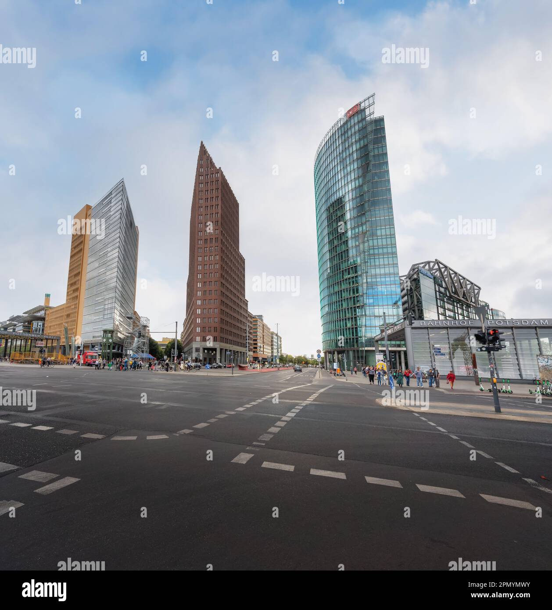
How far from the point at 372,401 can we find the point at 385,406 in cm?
177

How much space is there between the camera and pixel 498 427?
9.20 m

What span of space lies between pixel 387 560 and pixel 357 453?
343cm

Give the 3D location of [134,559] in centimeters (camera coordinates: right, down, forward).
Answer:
(-125, 224, 254)

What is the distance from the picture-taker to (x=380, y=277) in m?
78.8

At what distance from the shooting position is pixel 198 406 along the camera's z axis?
37.4 ft

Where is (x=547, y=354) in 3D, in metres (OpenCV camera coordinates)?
(31.32, 5.69, 33.22)

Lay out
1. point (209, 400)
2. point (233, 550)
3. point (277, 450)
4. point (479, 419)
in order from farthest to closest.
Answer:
point (209, 400), point (479, 419), point (277, 450), point (233, 550)

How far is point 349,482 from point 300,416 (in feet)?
18.7

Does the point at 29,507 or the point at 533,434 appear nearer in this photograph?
the point at 29,507

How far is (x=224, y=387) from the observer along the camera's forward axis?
19750mm

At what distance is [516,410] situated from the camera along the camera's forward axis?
42.3 ft

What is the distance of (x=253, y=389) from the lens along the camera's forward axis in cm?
1895

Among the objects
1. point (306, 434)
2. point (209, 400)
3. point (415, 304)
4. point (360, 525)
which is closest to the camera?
point (360, 525)

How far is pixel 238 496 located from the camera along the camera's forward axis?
386 cm

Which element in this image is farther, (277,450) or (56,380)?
(56,380)

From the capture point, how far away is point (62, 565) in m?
2.50

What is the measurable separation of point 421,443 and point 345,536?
4.84 m

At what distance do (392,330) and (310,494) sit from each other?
44.8 m

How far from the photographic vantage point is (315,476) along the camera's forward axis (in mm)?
4645

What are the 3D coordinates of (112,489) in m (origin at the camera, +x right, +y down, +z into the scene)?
(-2.27, 2.56, 3.99)

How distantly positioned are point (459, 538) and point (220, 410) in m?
8.76

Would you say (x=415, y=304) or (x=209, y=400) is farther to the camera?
(x=415, y=304)
